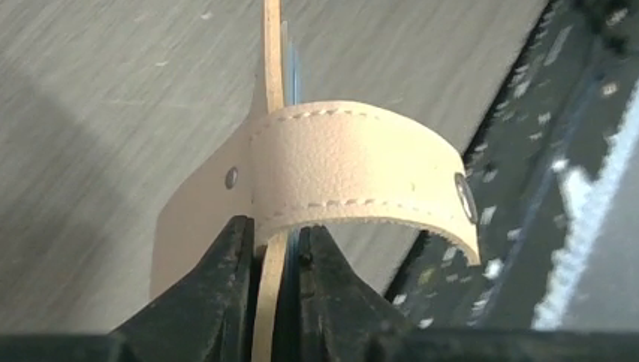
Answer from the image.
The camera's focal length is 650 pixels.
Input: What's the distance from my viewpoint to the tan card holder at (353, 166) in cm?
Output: approx. 10.8 cm
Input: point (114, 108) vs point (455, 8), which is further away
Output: point (455, 8)
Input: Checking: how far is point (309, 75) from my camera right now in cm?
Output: approx. 34.4 cm
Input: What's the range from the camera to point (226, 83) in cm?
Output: approx. 31.7 cm
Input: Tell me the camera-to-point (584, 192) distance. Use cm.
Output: approx. 46.8 cm
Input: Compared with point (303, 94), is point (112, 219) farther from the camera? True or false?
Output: false
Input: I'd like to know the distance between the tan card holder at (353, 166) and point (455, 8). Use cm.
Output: approx. 33.0 cm
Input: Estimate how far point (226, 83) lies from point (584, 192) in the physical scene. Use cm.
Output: approx. 28.3 cm
